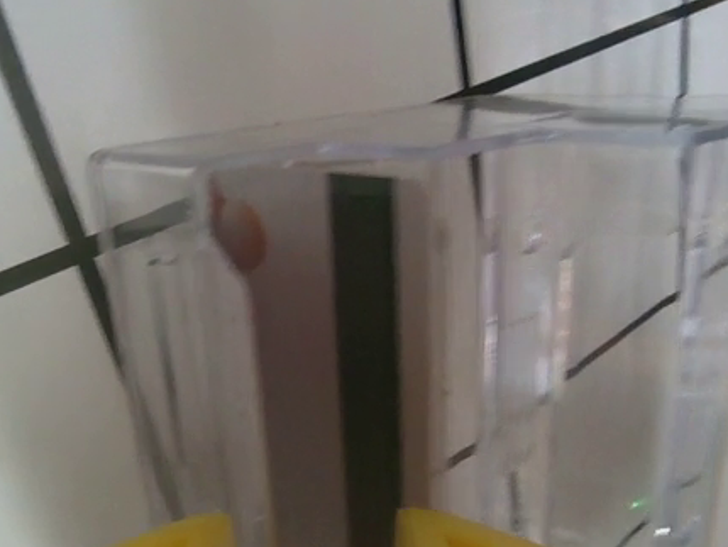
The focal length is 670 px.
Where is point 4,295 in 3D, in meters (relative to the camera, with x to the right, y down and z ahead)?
(-0.061, 0.004, 0.108)

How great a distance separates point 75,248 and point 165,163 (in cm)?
2.2

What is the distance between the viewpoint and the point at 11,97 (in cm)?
10.2

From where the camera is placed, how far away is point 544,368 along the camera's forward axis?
213mm

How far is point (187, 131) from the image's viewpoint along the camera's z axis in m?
0.123

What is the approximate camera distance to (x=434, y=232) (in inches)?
6.59

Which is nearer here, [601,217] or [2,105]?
[2,105]

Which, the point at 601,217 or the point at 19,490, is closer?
the point at 19,490

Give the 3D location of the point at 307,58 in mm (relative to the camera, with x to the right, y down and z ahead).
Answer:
(-12, -43, 136)

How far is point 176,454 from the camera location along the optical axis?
0.435 feet

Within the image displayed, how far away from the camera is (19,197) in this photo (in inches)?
4.18

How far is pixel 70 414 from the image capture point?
11.9 cm

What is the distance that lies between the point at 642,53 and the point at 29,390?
0.634ft

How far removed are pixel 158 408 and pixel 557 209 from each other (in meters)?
0.127

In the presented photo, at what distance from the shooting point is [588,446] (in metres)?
0.242

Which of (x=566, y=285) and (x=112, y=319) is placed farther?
(x=566, y=285)

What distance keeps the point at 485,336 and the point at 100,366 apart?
0.108 meters
